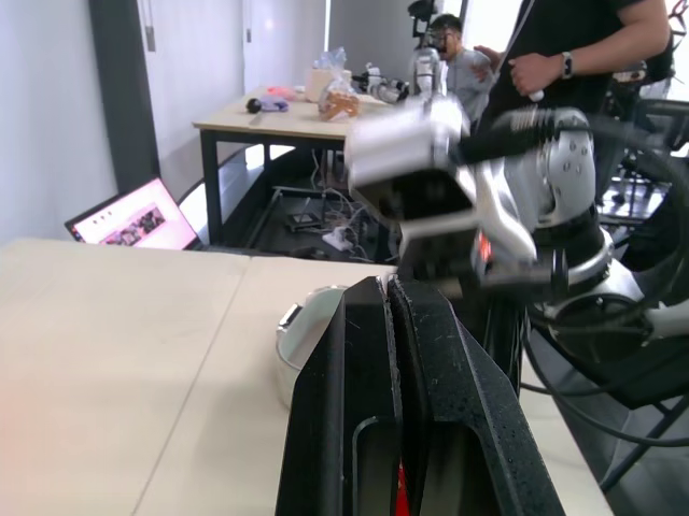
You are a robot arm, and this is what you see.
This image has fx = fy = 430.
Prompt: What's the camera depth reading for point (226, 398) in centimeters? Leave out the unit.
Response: 42.6

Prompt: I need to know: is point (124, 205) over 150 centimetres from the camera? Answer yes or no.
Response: No.

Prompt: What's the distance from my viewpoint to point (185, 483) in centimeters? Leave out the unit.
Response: 34.4

